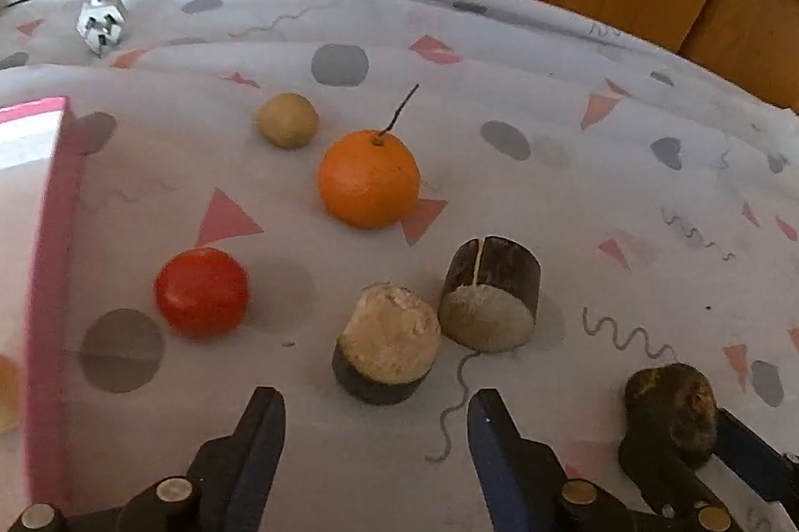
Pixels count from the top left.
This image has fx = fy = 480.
the red tomato - width - 0.030 meters
depth at the small tan fruit - 0.199 meters
the red tomato camera depth - 0.138 meters
distance from camera to the pink tray - 0.132 meters
